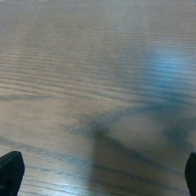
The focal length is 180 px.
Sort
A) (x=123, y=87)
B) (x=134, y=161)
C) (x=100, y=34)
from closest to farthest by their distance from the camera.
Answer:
(x=134, y=161) → (x=123, y=87) → (x=100, y=34)

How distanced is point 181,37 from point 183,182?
0.606 ft

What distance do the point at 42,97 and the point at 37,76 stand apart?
3.5 centimetres

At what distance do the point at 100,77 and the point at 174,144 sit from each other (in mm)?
122

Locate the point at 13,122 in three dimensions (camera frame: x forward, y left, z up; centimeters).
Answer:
(23.0, 10.8, -3.2)

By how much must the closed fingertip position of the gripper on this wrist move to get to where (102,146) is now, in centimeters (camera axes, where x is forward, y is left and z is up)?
(10.7, -0.4, -2.1)

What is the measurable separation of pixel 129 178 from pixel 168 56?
0.162 meters

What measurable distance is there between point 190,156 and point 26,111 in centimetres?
20.3

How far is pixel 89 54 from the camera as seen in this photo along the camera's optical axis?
25.5 cm

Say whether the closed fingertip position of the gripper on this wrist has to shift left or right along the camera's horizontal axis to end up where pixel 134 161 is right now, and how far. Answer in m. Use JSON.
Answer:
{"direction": "right", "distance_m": 0.039}

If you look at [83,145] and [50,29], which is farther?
[50,29]

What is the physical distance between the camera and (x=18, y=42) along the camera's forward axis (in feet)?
0.930

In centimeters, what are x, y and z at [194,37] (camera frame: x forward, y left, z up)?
(23.9, -13.3, 8.3)

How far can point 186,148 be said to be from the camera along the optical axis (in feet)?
0.616

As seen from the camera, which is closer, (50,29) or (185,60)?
(185,60)

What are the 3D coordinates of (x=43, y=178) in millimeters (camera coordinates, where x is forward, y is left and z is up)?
(198, 60, -90)

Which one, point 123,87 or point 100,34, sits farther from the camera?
point 100,34

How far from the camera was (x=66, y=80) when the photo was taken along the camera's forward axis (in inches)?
9.57

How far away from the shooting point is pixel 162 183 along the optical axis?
17.9 centimetres

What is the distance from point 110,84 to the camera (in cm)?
23.1

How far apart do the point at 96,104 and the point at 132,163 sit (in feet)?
0.266

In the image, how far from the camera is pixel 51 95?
0.238 metres

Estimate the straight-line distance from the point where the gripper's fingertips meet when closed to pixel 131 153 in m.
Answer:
0.109

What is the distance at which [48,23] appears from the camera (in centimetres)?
29.1

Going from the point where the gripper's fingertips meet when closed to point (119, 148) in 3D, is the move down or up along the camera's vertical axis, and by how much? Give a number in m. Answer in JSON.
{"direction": "down", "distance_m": 0.023}

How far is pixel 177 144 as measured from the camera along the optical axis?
191 millimetres

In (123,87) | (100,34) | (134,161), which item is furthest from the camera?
(100,34)
